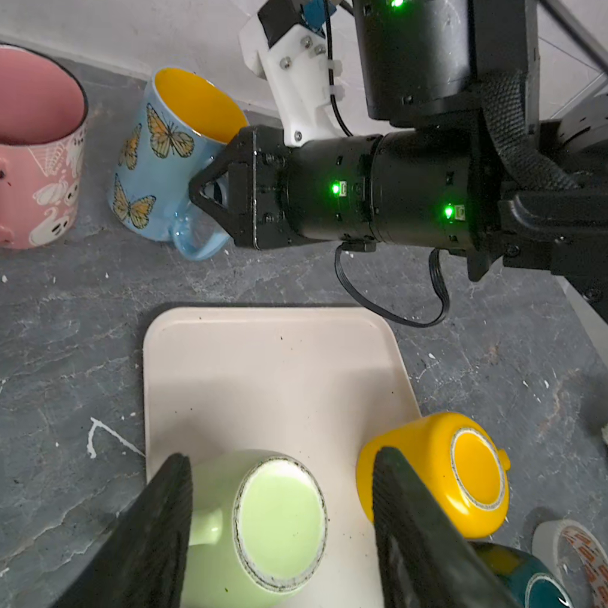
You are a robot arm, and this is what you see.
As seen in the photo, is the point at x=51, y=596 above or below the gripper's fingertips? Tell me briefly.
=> The point at x=51, y=596 appears below the gripper's fingertips in the photo.
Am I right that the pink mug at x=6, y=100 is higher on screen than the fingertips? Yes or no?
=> Yes.
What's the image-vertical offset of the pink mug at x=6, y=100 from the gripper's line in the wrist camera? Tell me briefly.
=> Roughly 47 mm up.
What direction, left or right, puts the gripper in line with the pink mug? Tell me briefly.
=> I'm going with left.
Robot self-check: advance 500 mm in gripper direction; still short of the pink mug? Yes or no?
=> No.
